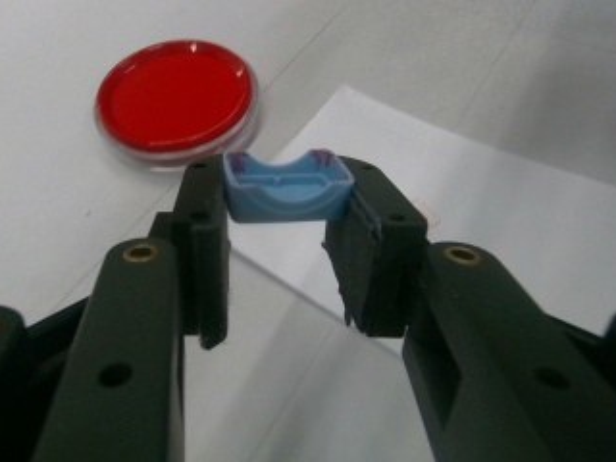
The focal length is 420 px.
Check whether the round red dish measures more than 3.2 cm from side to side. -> yes
